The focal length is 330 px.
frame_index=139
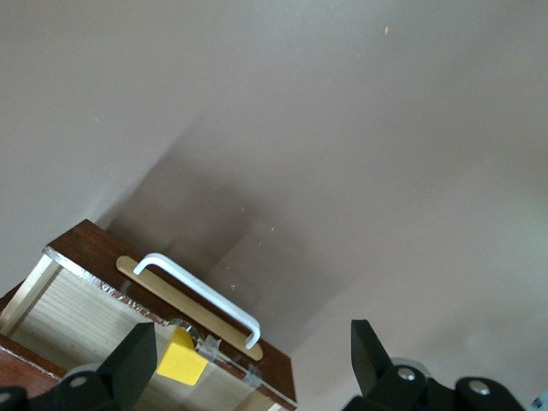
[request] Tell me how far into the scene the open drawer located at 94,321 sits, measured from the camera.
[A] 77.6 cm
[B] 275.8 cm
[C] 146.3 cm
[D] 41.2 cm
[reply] [D] 41.2 cm
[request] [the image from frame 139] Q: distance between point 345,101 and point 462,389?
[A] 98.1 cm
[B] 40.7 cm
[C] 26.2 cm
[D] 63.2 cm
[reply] [B] 40.7 cm
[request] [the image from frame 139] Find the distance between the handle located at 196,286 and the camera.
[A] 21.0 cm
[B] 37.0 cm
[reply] [B] 37.0 cm
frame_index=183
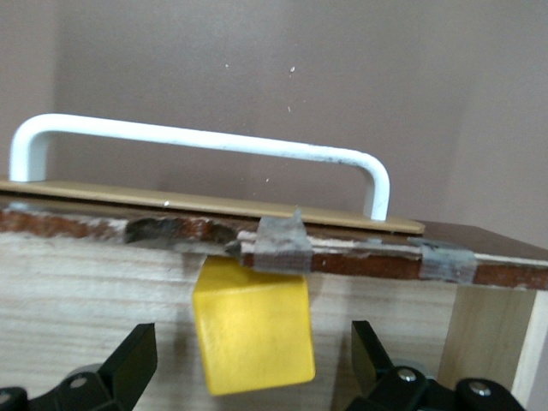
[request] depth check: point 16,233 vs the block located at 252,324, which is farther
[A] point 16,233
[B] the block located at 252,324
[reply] [B] the block located at 252,324
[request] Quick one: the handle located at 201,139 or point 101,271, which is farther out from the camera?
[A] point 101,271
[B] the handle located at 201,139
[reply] [A] point 101,271
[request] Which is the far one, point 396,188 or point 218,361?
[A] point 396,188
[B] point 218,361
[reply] [A] point 396,188
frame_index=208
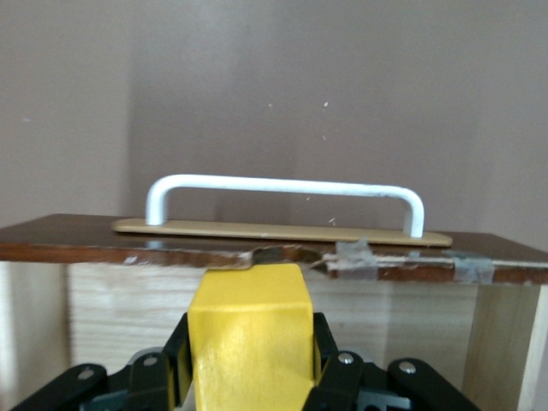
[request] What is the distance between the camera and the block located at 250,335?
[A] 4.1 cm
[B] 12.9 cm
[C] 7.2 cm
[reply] [B] 12.9 cm
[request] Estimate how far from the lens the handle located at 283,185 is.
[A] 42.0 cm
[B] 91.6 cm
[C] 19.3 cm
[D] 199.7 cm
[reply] [C] 19.3 cm
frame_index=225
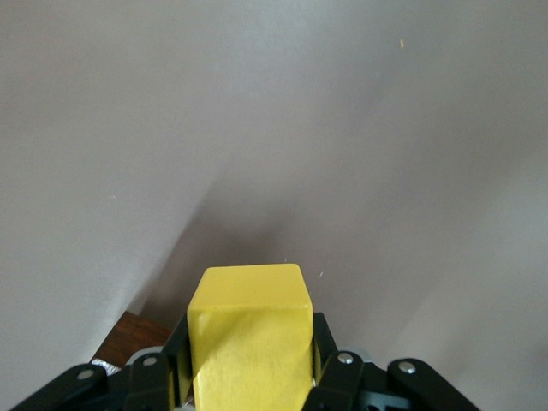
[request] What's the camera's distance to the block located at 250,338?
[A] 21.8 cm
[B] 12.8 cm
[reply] [B] 12.8 cm
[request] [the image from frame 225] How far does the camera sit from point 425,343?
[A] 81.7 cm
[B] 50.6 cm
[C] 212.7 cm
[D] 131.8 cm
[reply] [B] 50.6 cm
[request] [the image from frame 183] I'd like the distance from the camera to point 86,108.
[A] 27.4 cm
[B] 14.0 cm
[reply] [A] 27.4 cm
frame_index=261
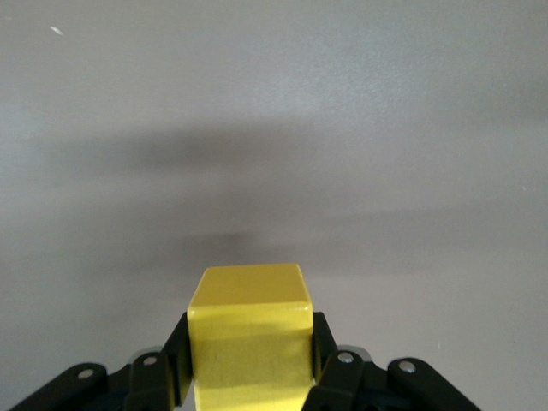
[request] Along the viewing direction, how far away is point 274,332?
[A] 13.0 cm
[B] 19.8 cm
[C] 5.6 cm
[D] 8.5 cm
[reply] [A] 13.0 cm
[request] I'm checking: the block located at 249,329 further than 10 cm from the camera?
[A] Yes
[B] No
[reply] [A] Yes
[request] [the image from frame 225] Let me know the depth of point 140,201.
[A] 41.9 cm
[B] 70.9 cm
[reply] [A] 41.9 cm
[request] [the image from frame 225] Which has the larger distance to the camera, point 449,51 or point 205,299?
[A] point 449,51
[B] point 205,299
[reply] [A] point 449,51
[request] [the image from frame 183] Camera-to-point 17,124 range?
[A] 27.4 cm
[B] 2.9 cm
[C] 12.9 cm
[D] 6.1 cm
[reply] [A] 27.4 cm
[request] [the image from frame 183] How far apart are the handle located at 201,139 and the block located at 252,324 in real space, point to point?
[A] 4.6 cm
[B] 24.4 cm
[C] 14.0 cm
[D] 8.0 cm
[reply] [D] 8.0 cm
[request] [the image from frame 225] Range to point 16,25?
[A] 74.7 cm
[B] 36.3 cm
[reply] [B] 36.3 cm
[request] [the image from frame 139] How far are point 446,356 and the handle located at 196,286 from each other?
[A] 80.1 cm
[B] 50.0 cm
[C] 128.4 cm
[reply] [B] 50.0 cm
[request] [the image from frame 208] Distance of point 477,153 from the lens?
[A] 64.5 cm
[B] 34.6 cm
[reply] [B] 34.6 cm
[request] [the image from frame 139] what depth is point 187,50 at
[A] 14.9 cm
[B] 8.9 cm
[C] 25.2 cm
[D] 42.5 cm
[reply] [D] 42.5 cm
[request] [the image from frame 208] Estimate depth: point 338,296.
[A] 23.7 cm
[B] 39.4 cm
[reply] [A] 23.7 cm
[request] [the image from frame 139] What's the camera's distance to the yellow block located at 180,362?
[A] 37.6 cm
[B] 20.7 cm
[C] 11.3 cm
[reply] [A] 37.6 cm
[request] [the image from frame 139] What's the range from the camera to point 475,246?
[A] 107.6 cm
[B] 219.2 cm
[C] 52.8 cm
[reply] [C] 52.8 cm
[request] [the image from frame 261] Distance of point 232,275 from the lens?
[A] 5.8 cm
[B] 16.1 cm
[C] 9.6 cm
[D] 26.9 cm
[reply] [B] 16.1 cm
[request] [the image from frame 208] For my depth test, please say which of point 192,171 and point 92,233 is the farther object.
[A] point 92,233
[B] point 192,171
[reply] [B] point 192,171
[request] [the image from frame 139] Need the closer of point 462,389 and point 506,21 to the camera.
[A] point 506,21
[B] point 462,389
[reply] [B] point 462,389
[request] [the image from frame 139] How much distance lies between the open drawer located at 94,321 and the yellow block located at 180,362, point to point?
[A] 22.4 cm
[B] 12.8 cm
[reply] [B] 12.8 cm
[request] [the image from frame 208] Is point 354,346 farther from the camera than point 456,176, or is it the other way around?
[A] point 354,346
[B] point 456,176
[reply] [B] point 456,176
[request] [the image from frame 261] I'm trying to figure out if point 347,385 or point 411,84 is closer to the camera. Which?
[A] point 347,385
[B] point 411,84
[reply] [A] point 347,385
